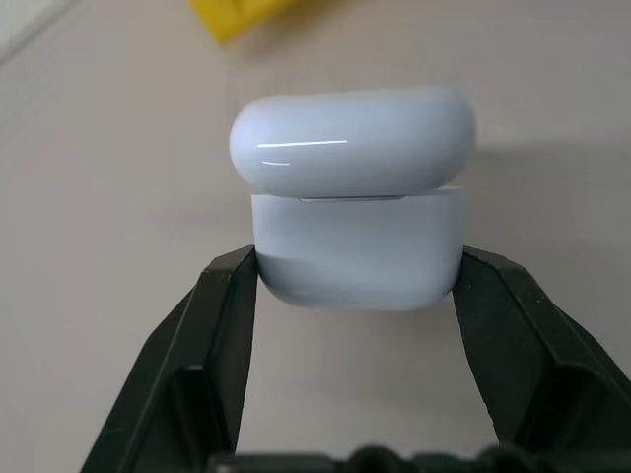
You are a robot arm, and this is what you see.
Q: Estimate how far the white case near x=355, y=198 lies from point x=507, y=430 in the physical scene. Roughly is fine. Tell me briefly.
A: Point x=507, y=430 and the white case near x=355, y=198 are 5 centimetres apart.
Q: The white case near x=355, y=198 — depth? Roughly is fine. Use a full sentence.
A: From the look of it, the white case near x=355, y=198 is 8 centimetres from the camera.
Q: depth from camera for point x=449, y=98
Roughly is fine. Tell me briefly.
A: The photo places point x=449, y=98 at a depth of 7 centimetres.
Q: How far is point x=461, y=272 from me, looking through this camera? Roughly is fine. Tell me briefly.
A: Point x=461, y=272 appears at a camera distance of 9 centimetres.
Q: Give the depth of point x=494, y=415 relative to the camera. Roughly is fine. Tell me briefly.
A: Point x=494, y=415 sits 7 centimetres from the camera.
